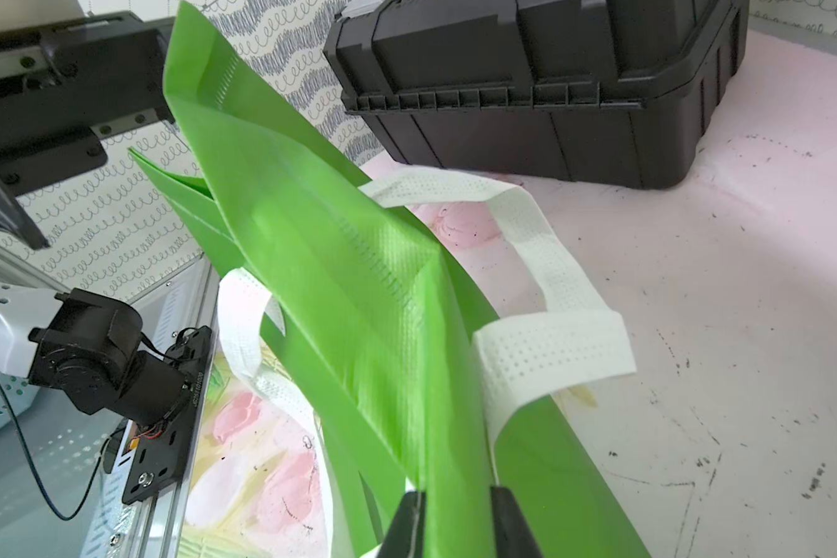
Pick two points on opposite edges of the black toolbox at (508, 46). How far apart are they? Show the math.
Actual size ≈ 42.3 cm
Opposite edges: (325, 46), (744, 46)
Apparent size = 744 − 325 = 419 px
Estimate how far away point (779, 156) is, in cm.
33.3
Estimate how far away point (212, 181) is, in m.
0.145
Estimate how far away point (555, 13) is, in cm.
29.3
